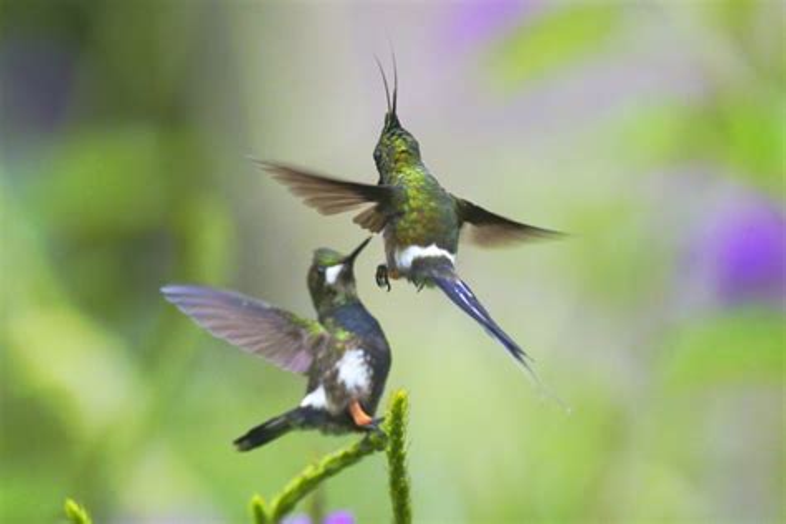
From this vantage point, how far off is the hummingbird at (413, 216)? Answer in cm. Roughly is fine. Return JSON.
Answer:
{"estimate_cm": 63}
